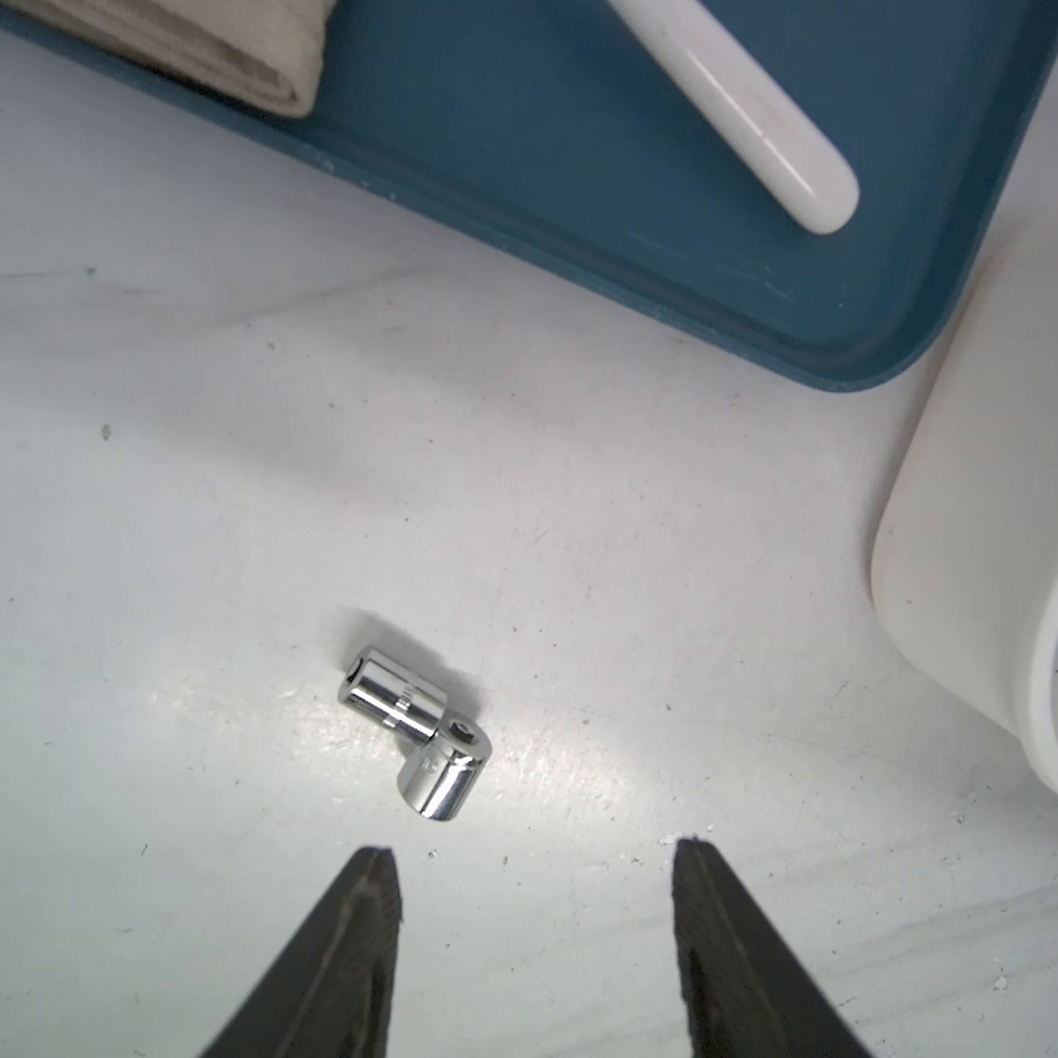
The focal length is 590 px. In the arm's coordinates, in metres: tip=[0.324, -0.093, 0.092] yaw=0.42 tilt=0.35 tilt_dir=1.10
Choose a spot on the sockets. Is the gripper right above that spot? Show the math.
Sockets: at (418, 736)
Going straight down, the gripper lands at: (437, 650)
Error right in the picture: about -0.007 m
Error up in the picture: about -0.016 m
Picture right, in the arm's axes = (cos(yaw), sin(yaw)) = (cos(0.42), sin(0.42)) = (0.913, 0.408)
Picture up, in the arm's axes = (-sin(yaw), cos(yaw)) = (-0.408, 0.913)
Move = error right * picture right + error up * picture up = -0.007 * (0.913, 0.408) + (-0.016) * (-0.408, 0.913) = (0.000, -0.017) m
Goal = tip + move = (0.324, -0.093) + (0.000, -0.017) = (0.324, -0.110) m
Distance to move = sqrt(0.000^2 + (-0.017)^2) = 0.017 m
Lined up (within 0.02 m)? 0.017 < 0.02, so yes
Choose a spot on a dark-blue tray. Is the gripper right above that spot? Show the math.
Dark-blue tray: at (559, 164)
Going straight down, the gripper lands at: (437, 650)
Error right in the picture: about 0.033 m
Error up in the picture: about 0.116 m
Picture right, in the arm's axes = (cos(yaw), sin(yaw)) = (cos(0.42), sin(0.42)) = (0.913, 0.408)
Picture up, in the arm's axes = (-sin(yaw), cos(yaw)) = (-0.408, 0.913)
Move = error right * picture right + error up * picture up = 0.033 * (0.913, 0.408) + 0.116 * (-0.408, 0.913) = (-0.017, 0.119) m
Goal = tip + move = (0.324, -0.093) + (-0.017, 0.119) = (0.307, 0.026) m
Distance to move = sqrt((-0.017)^2 + 0.119^2) = 0.120 m
Lined up (within 0.02 m)? 0.120 >= 0.02, so no
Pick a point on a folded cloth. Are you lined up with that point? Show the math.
Folded cloth: at (212, 55)
Going straight down, the gripper lands at: (437, 650)
Error right in the picture: about -0.039 m
Error up in the picture: about 0.124 m
Picture right, in the arm's axes = (cos(yaw), sin(yaw)) = (cos(0.42), sin(0.42)) = (0.913, 0.408)
Picture up, in the arm's axes = (-sin(yaw), cos(yaw)) = (-0.408, 0.913)
Move = error right * picture right + error up * picture up = -0.039 * (0.913, 0.408) + 0.124 * (-0.408, 0.913) = (-0.086, 0.097) m
Goal = tip + move = (0.324, -0.093) + (-0.086, 0.097) = (0.238, 0.004) m
Distance to move = sqrt((-0.086)^2 + 0.097^2) = 0.130 m
Lined up (within 0.02 m)? 0.130 >= 0.02, so no
